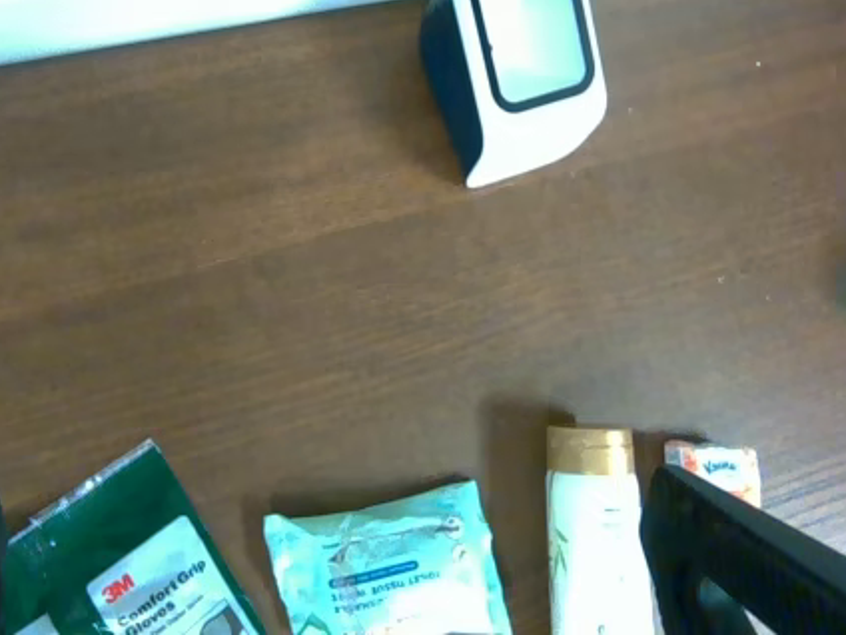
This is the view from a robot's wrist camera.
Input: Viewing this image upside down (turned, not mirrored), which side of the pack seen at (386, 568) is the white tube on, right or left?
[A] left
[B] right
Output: A
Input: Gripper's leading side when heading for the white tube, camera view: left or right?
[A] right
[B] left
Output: A
